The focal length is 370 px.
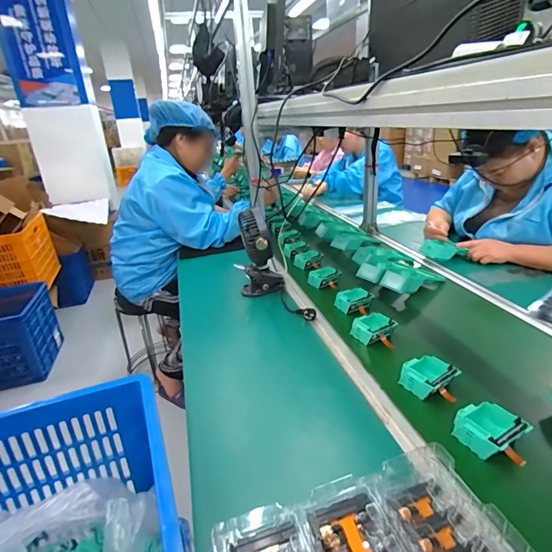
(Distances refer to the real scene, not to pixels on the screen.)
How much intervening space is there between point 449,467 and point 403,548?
0.351 feet

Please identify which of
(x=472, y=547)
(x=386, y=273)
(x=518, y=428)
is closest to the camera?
(x=472, y=547)

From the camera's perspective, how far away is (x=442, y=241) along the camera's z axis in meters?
1.24

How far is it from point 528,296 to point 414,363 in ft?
1.91

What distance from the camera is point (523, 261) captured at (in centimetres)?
110.0

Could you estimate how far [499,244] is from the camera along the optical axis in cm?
112.8

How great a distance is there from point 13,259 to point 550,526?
254.0 cm

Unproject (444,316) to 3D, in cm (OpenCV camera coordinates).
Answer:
(42.1, 10.2, 91.6)

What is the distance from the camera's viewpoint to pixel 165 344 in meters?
2.13

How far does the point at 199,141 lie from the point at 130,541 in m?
1.41

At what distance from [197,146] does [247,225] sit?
745mm

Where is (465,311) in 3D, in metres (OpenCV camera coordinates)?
(0.475, 0.089, 0.917)

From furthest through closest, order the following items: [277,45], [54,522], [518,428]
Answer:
[277,45] → [54,522] → [518,428]

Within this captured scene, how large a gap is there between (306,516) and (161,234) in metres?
1.28

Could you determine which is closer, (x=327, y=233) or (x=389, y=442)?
(x=389, y=442)

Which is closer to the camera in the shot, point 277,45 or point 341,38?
point 277,45

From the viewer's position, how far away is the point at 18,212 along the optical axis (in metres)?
2.18

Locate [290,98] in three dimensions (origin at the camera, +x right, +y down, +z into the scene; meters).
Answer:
(0.036, -0.438, 0.903)

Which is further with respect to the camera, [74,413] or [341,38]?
[341,38]

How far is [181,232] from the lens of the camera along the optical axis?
1449 mm

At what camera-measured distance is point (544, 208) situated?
108.4 centimetres

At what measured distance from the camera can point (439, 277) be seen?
106.0 cm

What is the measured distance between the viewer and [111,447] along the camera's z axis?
2.217 ft
